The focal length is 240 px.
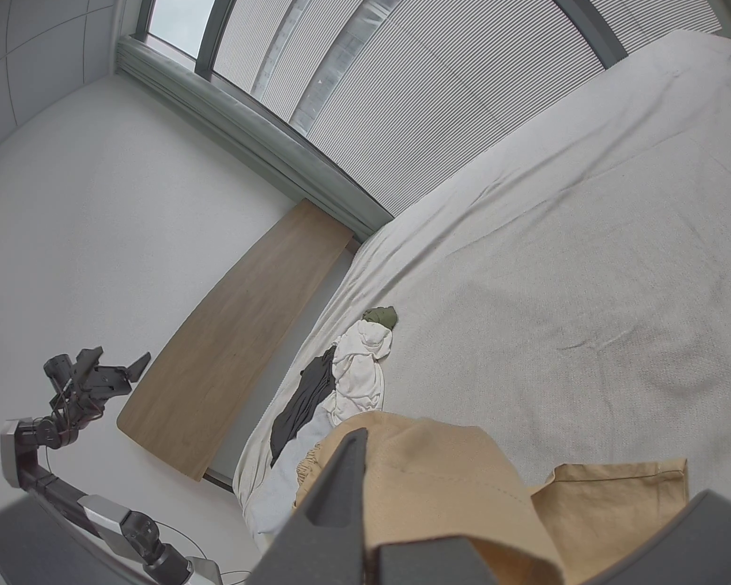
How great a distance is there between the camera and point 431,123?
100.2 cm

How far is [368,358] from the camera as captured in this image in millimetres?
490

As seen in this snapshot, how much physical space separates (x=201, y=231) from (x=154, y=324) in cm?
51.7

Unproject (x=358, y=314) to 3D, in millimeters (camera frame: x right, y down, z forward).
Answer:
(-22, 68, 750)

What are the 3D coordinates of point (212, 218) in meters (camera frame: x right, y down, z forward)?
(-0.807, -0.400, 1.141)

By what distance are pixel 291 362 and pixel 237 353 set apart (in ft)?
0.84

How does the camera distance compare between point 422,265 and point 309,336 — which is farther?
point 309,336

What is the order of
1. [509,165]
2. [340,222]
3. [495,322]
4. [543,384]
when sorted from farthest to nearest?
[340,222]
[509,165]
[495,322]
[543,384]

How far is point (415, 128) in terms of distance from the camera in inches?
41.25

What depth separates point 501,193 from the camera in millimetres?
532

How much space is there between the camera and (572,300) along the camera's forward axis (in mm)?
233

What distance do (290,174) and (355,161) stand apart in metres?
0.38

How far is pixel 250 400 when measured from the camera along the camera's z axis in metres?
0.92

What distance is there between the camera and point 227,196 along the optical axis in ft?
4.05

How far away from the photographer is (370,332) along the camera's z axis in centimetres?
54.7

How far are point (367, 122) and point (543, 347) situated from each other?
1297 mm

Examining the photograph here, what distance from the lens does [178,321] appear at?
0.89 meters

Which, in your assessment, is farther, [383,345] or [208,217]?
[208,217]

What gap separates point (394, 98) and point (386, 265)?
0.83 m

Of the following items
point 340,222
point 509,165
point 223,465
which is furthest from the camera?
point 340,222

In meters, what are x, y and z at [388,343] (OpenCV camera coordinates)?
(0.049, 0.110, 0.514)

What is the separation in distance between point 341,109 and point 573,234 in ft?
4.18

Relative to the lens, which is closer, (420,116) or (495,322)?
(495,322)
